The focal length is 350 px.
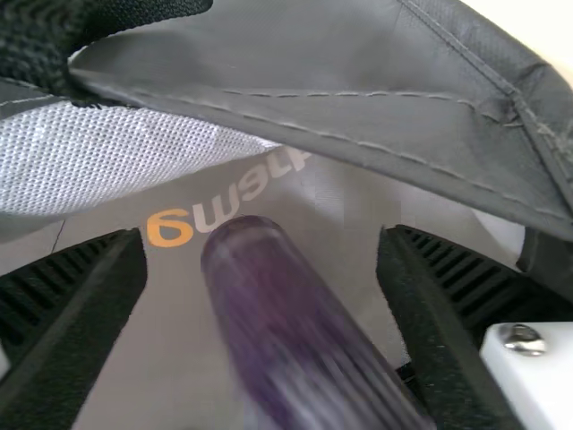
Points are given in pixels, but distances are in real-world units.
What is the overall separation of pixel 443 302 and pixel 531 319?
17mm

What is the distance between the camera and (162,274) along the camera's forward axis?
249mm

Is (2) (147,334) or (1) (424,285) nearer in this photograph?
(1) (424,285)

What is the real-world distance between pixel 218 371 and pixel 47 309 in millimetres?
159

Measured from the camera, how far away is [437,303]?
3.07 inches

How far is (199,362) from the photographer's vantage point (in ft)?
0.715

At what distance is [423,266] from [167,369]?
0.595 feet

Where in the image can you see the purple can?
(286, 322)

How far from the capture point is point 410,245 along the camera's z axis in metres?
0.100

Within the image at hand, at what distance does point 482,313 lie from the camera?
7.4 centimetres

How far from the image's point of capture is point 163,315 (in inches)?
9.08

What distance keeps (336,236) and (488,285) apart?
0.179m

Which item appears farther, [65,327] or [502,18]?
[502,18]

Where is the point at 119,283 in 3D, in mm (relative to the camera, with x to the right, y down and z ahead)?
(-46, 19, 97)

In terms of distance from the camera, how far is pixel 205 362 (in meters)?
0.219

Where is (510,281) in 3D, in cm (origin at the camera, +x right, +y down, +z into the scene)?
(5.2, 1.6, 8.0)

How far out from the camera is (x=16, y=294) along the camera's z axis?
0.258 ft

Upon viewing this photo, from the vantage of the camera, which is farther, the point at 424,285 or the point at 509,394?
the point at 424,285
